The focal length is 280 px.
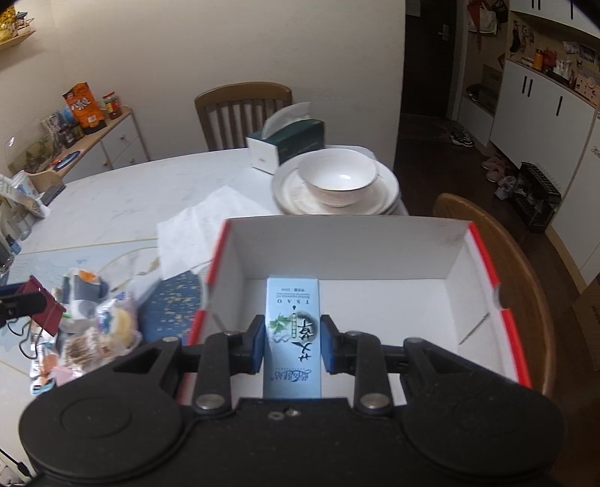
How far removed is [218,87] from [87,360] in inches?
46.08

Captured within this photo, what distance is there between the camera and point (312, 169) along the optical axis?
0.410 metres

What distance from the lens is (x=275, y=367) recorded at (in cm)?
12.3

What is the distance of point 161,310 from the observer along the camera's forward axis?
35.2cm

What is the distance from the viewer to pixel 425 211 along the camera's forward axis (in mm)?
1570

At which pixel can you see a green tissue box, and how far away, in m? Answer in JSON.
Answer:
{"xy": [289, 144], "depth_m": 0.505}

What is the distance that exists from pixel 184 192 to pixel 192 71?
847mm

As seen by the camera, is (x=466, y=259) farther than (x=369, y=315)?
No

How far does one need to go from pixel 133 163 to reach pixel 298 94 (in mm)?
850

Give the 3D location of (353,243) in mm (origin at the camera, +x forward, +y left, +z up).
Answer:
(312, -67, 14)

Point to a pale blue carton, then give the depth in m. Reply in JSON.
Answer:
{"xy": [293, 330], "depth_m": 0.132}

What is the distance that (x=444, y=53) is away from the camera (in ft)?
6.372

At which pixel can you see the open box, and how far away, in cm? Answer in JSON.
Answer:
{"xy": [375, 244], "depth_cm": 30.9}

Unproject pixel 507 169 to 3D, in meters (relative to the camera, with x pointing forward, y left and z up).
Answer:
(1.730, -1.764, 0.716)

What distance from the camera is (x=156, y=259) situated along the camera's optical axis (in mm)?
417

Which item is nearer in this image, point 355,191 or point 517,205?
point 355,191

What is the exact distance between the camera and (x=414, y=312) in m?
0.320

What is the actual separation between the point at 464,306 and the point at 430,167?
1.968 metres

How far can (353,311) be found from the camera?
1.085 ft

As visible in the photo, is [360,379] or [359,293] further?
[359,293]
